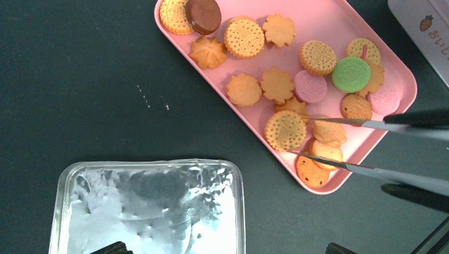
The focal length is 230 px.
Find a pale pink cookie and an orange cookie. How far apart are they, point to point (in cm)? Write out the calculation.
Pale pink cookie: at (311, 84), depth ≈ 28.4 cm
Orange cookie: at (317, 54), depth ≈ 28.3 cm
Gap across the image ≈ 3.9 cm
Depth gap = 28.4 - 28.3 = 0.1 cm
Straight-line distance = sqrt(gap across the image^2 + depth gap^2) = sqrt(3.9^2 + 0.1^2) = 3.9 cm
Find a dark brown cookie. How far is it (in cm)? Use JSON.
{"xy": [203, 12], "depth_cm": 25.6}
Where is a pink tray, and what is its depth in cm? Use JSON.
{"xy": [329, 23], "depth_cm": 30.9}
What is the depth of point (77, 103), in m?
0.25
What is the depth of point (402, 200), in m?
0.29
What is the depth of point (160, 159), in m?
0.25
